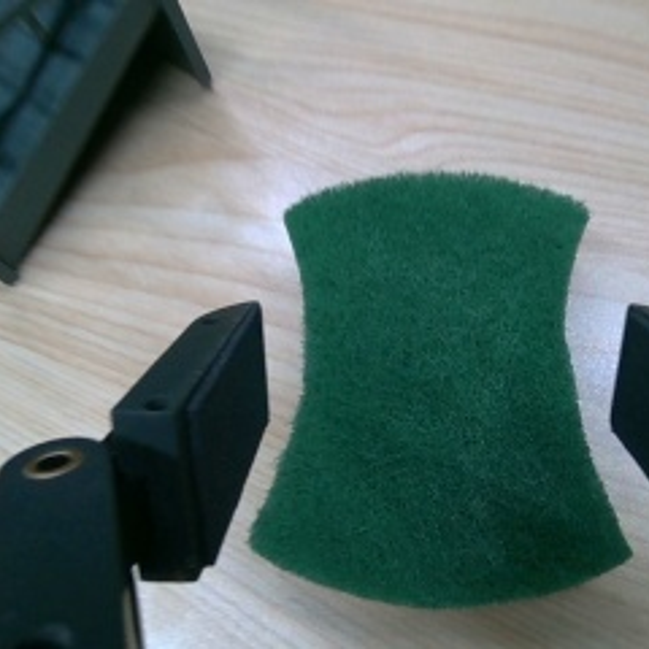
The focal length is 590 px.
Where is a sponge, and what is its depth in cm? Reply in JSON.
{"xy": [436, 509], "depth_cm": 11.6}
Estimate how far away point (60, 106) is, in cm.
16.3
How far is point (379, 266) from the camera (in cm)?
13.7
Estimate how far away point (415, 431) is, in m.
0.12
